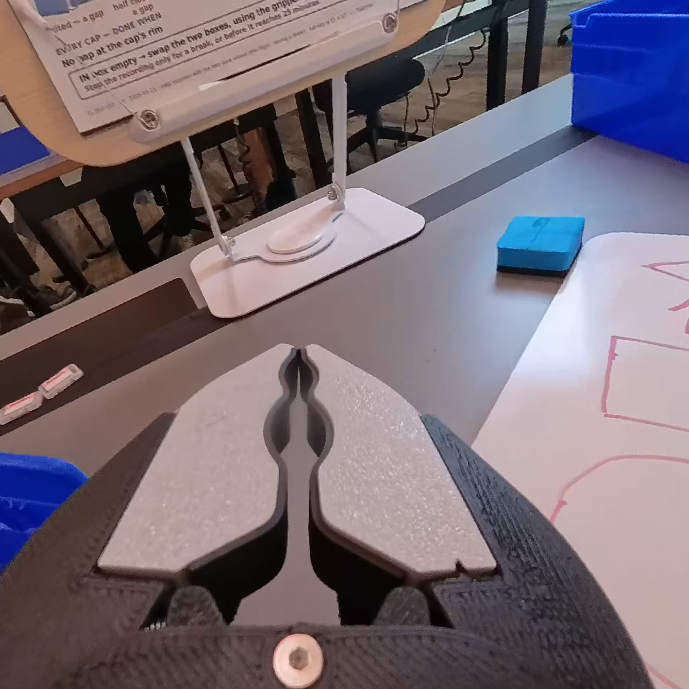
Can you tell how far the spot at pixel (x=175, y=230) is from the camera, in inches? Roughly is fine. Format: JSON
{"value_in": 87}
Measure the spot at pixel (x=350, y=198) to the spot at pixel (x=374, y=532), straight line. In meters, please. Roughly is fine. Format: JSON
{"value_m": 0.49}
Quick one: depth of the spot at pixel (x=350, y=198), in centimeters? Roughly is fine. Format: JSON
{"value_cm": 51}
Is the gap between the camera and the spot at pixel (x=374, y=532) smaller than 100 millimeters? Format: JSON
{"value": true}
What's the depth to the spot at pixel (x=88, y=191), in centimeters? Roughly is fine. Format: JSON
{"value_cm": 142}
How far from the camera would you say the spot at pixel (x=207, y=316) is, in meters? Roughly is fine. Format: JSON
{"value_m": 0.38}
